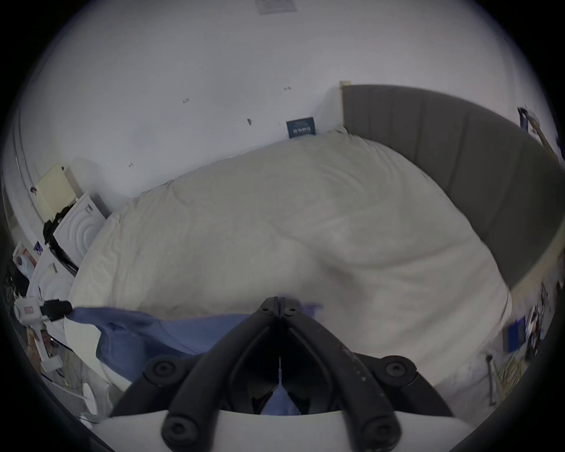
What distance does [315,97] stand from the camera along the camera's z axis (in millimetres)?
838

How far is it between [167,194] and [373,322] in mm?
1034

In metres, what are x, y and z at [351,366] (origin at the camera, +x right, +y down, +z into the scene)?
(0.024, 0.050, 0.042)

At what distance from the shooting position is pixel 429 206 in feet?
1.036

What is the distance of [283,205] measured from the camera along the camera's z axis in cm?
46.6

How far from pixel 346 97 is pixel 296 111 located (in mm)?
327

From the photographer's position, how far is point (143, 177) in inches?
38.26

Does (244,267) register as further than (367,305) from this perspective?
Yes

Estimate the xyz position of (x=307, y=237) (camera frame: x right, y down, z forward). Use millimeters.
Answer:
(55, 25, 370)

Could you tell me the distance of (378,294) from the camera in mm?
243

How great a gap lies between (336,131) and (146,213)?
3.875ft

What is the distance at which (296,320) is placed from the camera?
0.252 feet

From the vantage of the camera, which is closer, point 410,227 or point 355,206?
point 410,227

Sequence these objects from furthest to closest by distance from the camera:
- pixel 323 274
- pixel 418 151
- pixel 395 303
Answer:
pixel 418 151 > pixel 323 274 > pixel 395 303

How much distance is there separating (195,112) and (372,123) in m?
0.991

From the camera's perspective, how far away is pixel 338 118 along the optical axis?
93.7 cm

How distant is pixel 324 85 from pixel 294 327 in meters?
1.194

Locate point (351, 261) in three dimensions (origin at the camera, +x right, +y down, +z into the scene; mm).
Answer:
(132, 69, 301)

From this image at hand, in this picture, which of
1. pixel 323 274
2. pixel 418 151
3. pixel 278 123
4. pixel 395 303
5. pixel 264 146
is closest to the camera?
pixel 395 303

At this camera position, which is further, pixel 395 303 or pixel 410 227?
pixel 410 227

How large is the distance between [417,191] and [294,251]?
379 mm

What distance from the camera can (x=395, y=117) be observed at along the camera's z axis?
16.92 inches

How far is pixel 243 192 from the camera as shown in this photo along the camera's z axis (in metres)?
0.573
